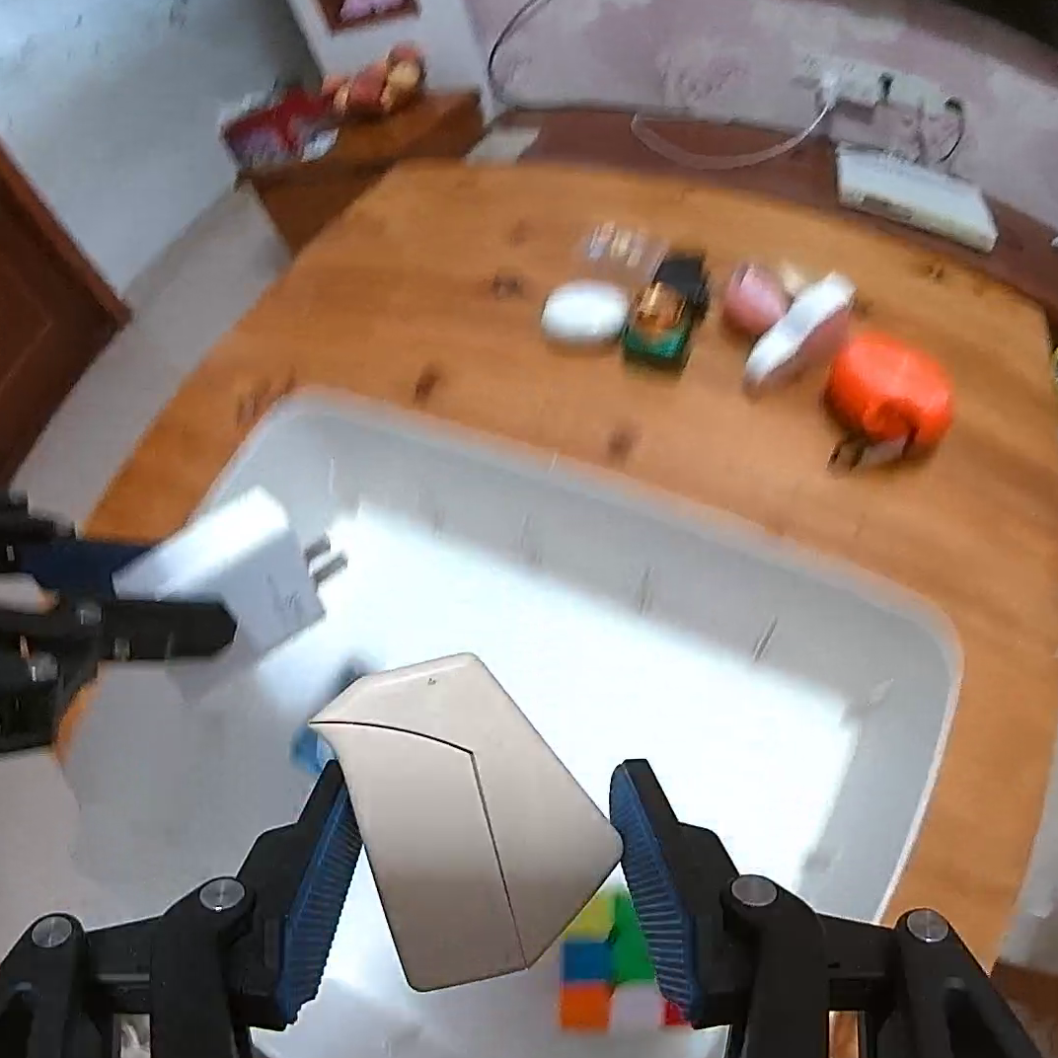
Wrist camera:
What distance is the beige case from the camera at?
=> 0.102 m
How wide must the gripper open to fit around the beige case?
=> 0.039 m
